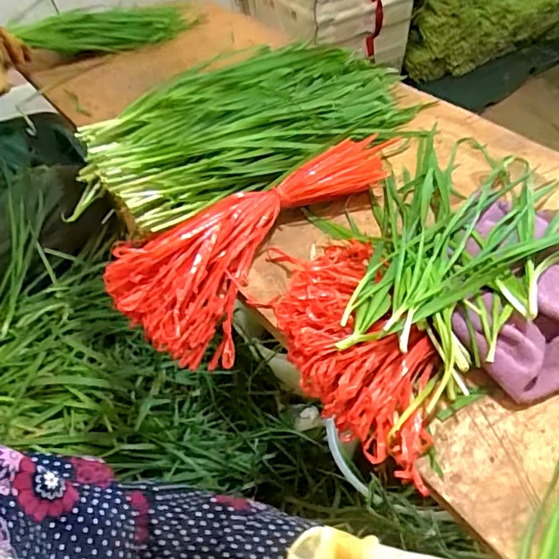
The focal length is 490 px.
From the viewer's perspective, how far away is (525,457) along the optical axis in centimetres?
39.0

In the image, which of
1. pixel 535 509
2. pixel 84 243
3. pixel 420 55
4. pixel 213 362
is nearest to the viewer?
pixel 535 509

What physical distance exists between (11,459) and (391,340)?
293 mm

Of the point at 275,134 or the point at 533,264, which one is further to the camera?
the point at 275,134

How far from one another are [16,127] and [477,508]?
102.7 cm

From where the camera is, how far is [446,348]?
1.353 feet

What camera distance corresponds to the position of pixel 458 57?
85.97 inches

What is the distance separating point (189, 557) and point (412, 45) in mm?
2253

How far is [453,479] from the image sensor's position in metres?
0.385

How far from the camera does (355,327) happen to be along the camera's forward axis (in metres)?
0.427

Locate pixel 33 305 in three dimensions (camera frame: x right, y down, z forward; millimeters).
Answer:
(-417, 44, 832)

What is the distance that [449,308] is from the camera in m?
0.433

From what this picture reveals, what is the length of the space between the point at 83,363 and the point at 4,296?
230 millimetres

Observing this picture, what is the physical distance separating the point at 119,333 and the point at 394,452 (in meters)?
0.577

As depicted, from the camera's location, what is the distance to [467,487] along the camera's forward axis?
380 mm

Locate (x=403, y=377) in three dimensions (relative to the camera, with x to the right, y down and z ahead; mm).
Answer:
(104, 83, 413)

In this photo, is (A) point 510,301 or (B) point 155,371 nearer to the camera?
(A) point 510,301

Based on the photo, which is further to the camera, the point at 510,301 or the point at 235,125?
the point at 235,125

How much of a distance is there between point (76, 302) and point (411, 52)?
1.917 meters

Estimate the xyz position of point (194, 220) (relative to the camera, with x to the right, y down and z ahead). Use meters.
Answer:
(-0.093, -0.064, 0.535)

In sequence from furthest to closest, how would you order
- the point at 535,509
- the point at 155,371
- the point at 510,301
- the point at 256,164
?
the point at 155,371
the point at 256,164
the point at 510,301
the point at 535,509

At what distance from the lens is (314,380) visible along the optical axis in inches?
16.18

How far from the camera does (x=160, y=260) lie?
19.76 inches
